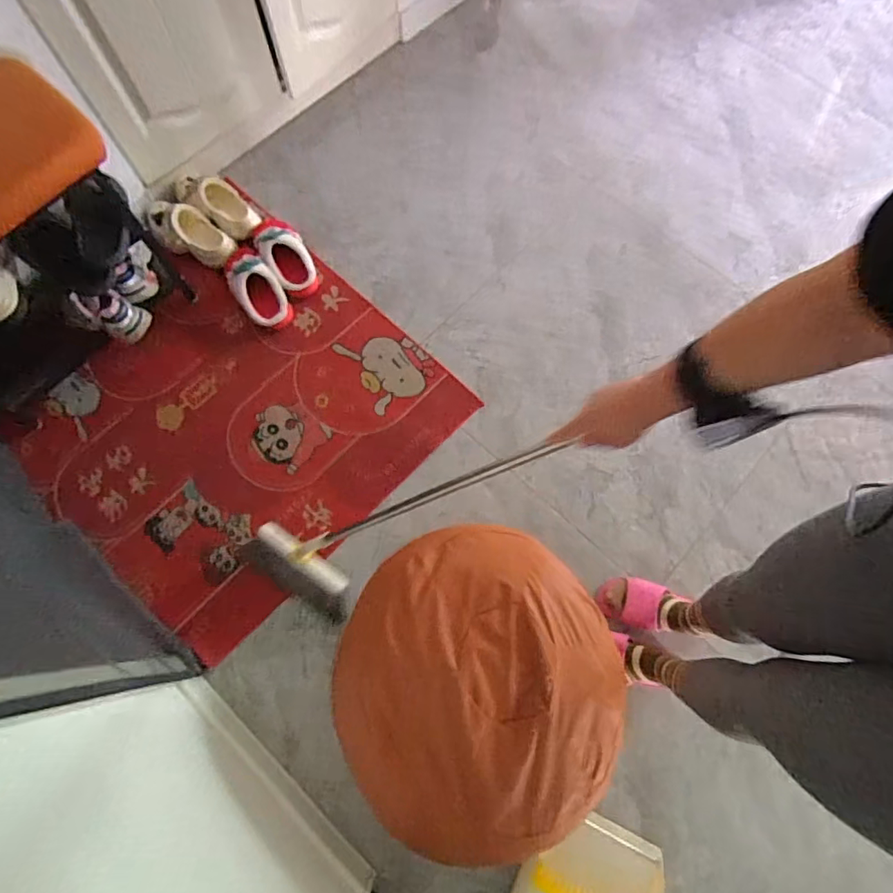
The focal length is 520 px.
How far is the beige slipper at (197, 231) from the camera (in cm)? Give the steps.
Edges: (154, 203), (225, 266)
Physical size across the view ≈ 24.9 cm
Size in the image = √((225 − 154)² + (266 − 203)²) = 95 px
Depth = focal length × physical size / size in the image = 520 × 24.9 / 95 = 136.3 cm
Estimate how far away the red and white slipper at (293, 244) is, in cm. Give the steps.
Edges: (263, 221), (314, 292)
Physical size across the view ≈ 23.0 cm
Size in the image = √((314 − 263)² + (292 − 221)²) = 87 px
Depth = focal length × physical size / size in the image = 520 × 23.0 / 87 = 137.5 cm
